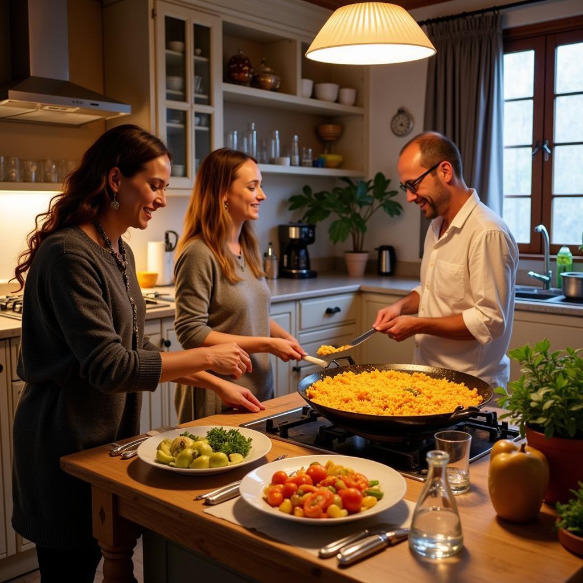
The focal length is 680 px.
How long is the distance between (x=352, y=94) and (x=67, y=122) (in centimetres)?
217

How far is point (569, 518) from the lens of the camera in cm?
115

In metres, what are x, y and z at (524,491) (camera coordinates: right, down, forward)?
(0.42, 0.36, 1.24)

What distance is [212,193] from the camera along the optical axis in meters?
2.46

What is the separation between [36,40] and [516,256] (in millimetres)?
2430

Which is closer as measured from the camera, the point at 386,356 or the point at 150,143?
the point at 150,143

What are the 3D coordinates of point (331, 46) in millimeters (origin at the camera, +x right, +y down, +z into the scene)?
(105, -652, 1804)

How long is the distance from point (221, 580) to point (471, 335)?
1286 mm

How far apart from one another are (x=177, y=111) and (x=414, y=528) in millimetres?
3096

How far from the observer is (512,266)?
2.40 metres

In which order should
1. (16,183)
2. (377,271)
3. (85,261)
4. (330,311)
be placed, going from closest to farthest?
(85,261)
(16,183)
(330,311)
(377,271)

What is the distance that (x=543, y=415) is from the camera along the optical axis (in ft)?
4.28

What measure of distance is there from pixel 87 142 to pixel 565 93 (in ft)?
9.46

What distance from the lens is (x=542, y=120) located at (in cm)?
429

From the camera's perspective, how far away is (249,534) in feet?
3.95

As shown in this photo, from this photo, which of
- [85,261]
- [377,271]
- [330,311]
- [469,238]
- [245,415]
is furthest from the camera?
[377,271]

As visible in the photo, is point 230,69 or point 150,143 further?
point 230,69

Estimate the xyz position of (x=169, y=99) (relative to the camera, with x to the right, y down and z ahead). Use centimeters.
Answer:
(-67, -105, 372)

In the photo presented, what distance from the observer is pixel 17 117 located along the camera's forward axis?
340cm

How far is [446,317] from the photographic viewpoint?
242 centimetres

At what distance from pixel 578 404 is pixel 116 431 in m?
1.11

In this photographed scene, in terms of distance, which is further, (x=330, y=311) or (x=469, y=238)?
(x=330, y=311)

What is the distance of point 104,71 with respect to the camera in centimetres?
388
